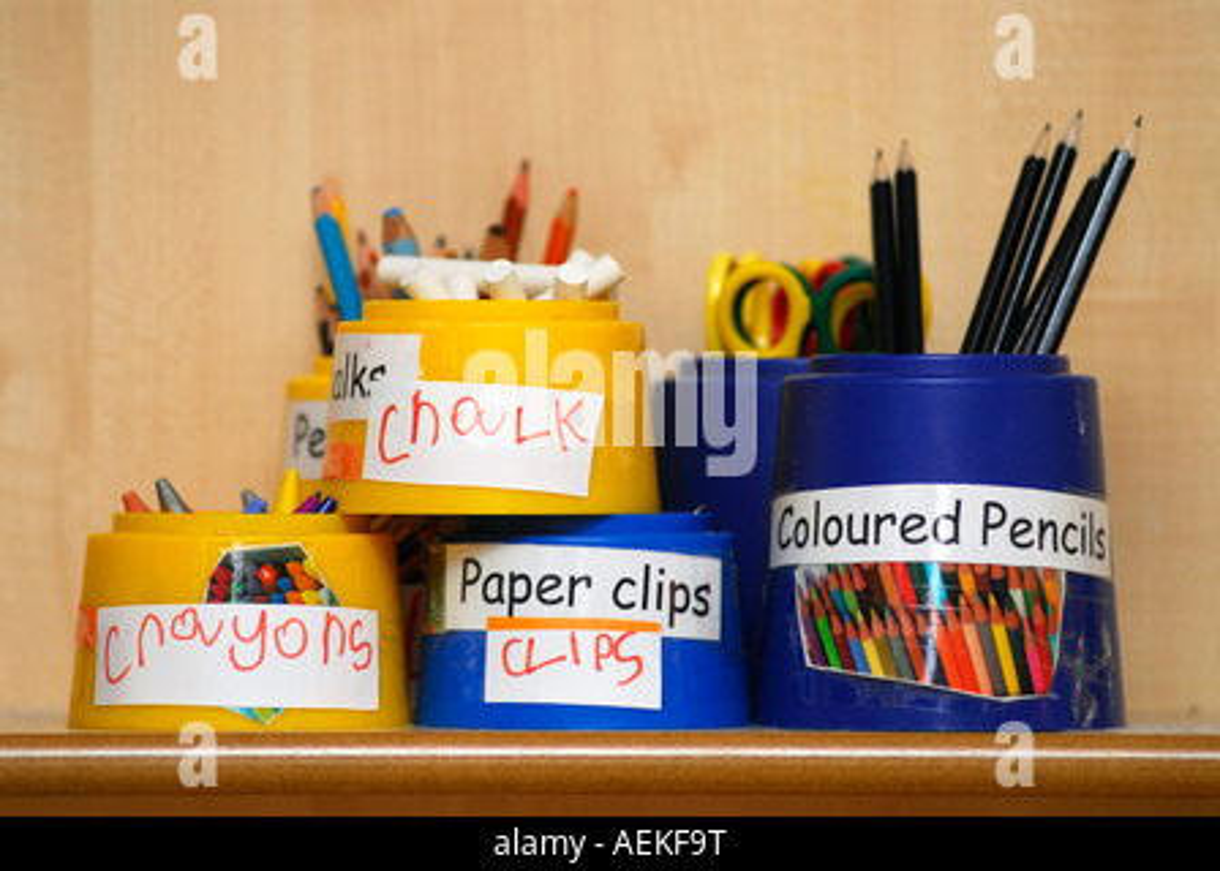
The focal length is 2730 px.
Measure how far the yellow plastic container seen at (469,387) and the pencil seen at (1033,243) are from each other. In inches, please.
8.3 inches
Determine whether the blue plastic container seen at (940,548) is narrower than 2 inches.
no
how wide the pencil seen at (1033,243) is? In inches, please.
0.3 inches
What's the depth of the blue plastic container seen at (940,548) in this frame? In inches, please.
36.2 inches
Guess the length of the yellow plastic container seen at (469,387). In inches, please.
4.3 inches
